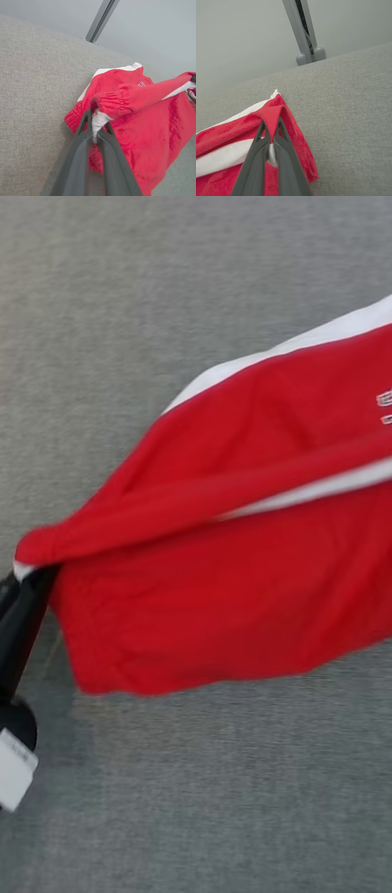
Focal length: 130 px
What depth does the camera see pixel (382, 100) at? From where the picture was taken, pixel (382, 100) is about 17.4 centimeters away.
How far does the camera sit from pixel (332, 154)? The camera sees pixel (332, 154) at a depth of 14.9 centimeters.
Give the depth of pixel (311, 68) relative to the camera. Pixel (311, 68) is at a depth of 27.8 centimeters.
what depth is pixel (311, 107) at Along the camera's viewing axis, pixel (311, 107) is 20.2 centimeters out.
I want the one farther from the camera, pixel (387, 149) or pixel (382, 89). Between pixel (387, 149) and pixel (382, 89), the more distant from the lens is pixel (382, 89).
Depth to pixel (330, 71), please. From the viewpoint of this photo, pixel (330, 71) is 25.0 centimeters away.
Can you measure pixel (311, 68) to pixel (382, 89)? Pixel (311, 68) and pixel (382, 89) sit about 12.9 centimeters from each other.
